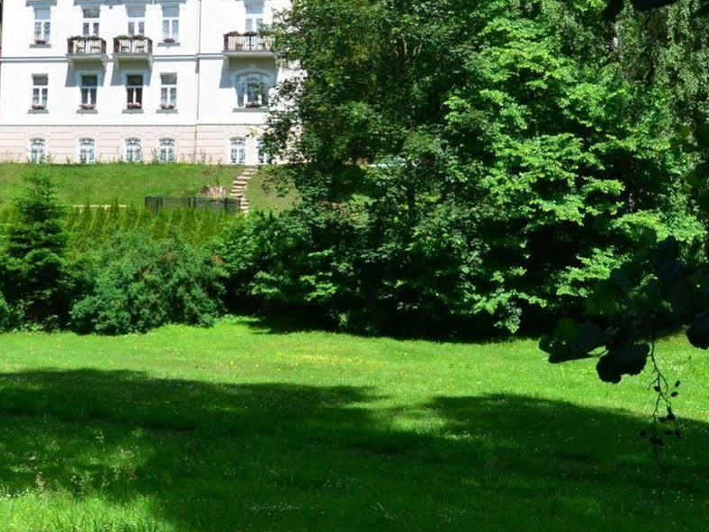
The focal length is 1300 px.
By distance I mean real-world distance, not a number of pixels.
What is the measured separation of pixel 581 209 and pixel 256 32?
3404cm

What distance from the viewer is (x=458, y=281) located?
31.2 metres

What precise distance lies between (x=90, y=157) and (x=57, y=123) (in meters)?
2.52

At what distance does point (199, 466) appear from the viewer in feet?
41.3

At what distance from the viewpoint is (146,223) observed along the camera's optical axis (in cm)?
4297

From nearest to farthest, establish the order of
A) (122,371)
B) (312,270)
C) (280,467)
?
(280,467)
(122,371)
(312,270)

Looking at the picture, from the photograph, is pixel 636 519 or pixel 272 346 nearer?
pixel 636 519

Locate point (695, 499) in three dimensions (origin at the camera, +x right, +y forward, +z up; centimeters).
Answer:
(306, 1244, -211)

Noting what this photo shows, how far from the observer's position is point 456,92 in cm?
3107

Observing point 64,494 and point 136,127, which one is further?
point 136,127

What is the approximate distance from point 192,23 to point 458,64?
35268 millimetres

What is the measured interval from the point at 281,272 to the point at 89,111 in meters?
35.0

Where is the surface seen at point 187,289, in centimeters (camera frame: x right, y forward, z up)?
(-430, 3320, -62)

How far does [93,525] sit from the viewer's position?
967 centimetres

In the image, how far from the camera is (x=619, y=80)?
2787 cm

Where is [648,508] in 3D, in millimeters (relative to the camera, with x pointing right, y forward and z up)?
(2512, 11795, -2092)

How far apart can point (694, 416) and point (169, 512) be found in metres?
10.2

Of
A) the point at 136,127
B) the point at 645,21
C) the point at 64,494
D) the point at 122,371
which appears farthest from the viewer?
the point at 136,127

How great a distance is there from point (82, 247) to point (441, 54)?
35.2ft

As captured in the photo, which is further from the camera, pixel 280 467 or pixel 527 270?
pixel 527 270

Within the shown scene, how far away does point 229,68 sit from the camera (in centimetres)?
6397

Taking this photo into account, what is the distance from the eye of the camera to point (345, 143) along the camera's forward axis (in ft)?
106

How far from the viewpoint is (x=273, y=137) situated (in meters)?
33.0
